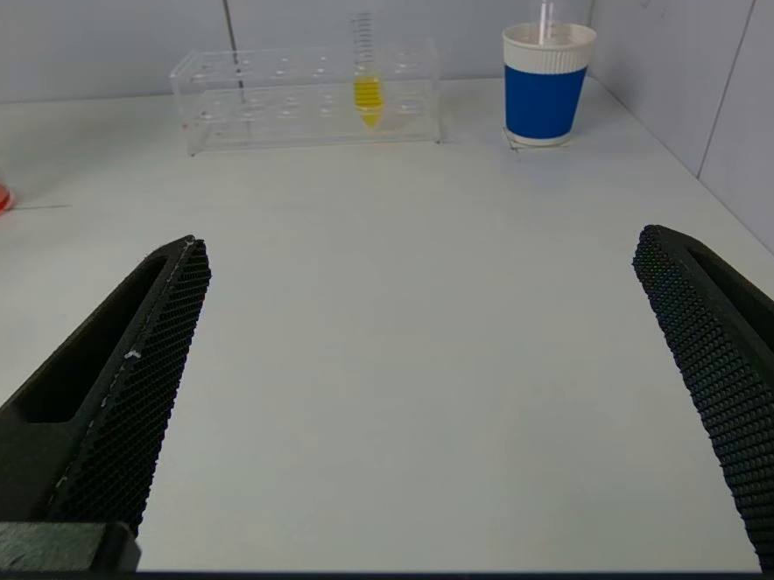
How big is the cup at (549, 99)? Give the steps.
True size ≈ 9.9 cm
Edge pixels: (549, 31), (549, 144)
Apparent size = 144 − 31 = 113 px
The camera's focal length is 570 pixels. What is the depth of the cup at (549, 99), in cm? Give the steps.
Depth = focal length × true size ÷ apparent size = 570 × 9.9 ÷ 113 = 49.9 cm
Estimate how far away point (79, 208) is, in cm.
46.0
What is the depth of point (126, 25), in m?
0.63
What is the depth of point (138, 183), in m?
0.49
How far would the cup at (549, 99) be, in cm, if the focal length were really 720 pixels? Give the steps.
Depth = focal length × true size ÷ apparent size = 720 × 9.9 ÷ 113 = 63.1 cm
